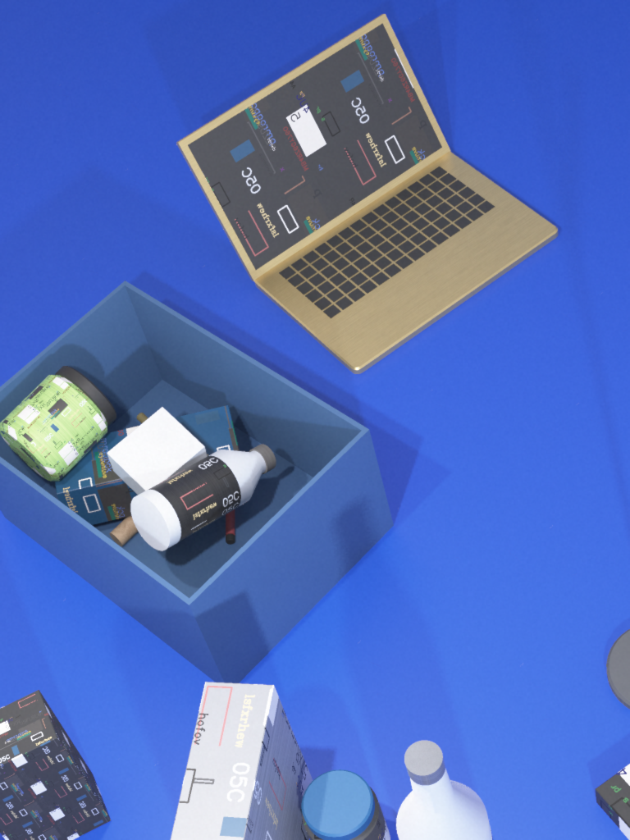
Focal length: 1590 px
nearest pick (the point at column 47, row 524, the jar at pixel column 342, row 809): jar at pixel column 342, row 809
nearest pick (the laptop at pixel column 357, row 200, the box at pixel column 155, row 452): box
nearest pick (the point at column 494, row 91, the point at column 340, row 555): point at column 340, row 555
nearest pick (the point at column 369, row 814, the point at column 134, row 392): point at column 369, row 814
the point at column 498, row 203 distance from lens (centimeters): 201
